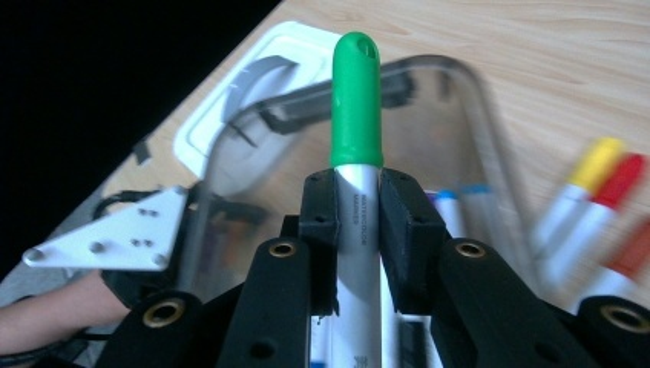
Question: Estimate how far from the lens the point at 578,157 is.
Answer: Approximately 24.6 centimeters

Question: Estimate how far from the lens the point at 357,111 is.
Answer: Approximately 11.5 centimeters

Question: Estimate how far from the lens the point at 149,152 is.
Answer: Approximately 46.5 centimeters

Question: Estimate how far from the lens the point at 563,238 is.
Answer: Approximately 21.6 centimeters

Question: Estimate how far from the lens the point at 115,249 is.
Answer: Approximately 20.6 centimeters

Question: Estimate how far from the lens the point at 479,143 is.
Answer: Approximately 14.8 centimeters

